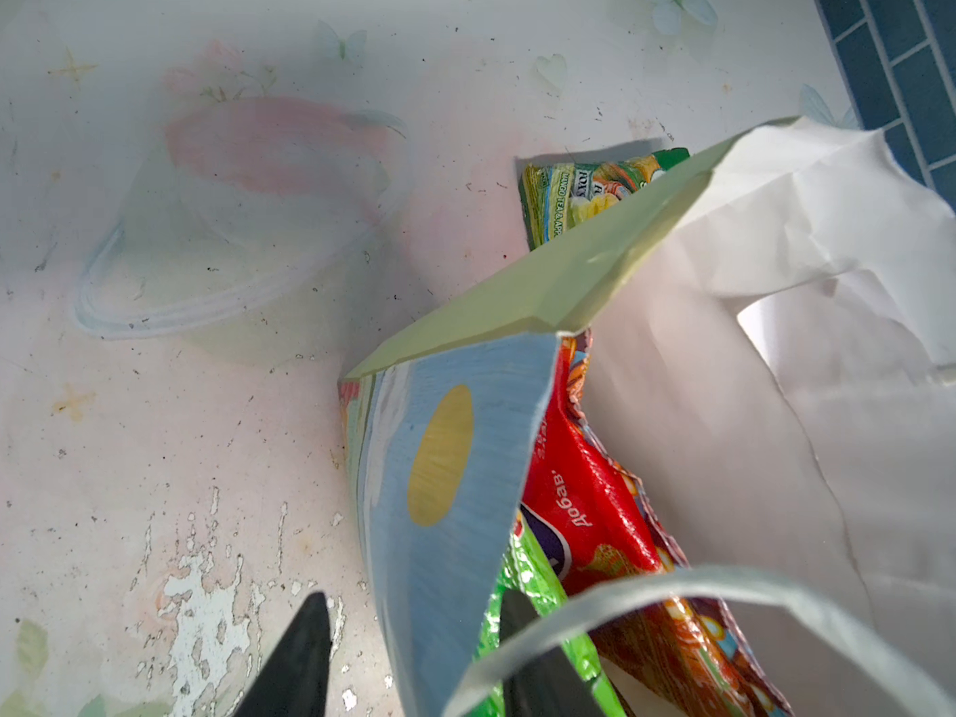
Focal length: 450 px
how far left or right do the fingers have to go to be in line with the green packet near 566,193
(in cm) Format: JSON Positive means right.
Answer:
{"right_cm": 12.5}
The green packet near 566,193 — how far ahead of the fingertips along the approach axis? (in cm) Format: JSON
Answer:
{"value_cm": 31.7}
